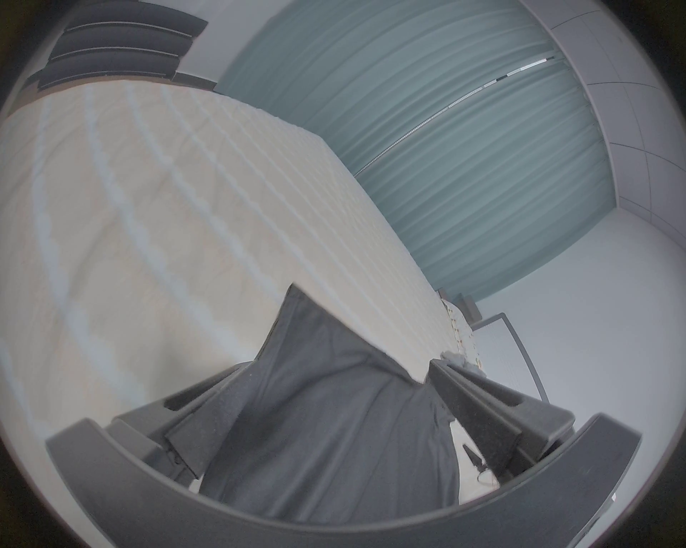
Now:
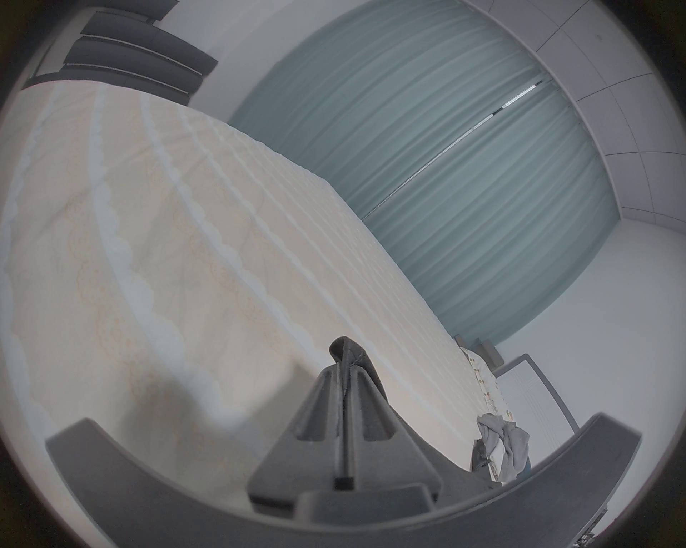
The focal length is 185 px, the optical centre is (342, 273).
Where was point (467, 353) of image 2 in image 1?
[447, 304]
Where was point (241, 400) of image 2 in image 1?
[267, 271]
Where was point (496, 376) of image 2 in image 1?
[473, 329]
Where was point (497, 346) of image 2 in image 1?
[478, 302]
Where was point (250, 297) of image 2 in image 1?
[269, 228]
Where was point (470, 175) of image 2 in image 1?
[465, 137]
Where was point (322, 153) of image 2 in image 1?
[318, 107]
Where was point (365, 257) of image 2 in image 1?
[349, 208]
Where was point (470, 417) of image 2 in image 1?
[431, 347]
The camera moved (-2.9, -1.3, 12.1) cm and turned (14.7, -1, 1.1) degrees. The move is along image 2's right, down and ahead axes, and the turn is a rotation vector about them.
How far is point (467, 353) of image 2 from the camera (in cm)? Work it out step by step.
In image 1: (447, 304)
Lens distortion: too large to triangulate
Depth ≈ 112.8 cm
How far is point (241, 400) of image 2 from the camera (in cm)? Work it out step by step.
In image 1: (267, 271)
Lens distortion: too large to triangulate
Depth ≈ 7.5 cm
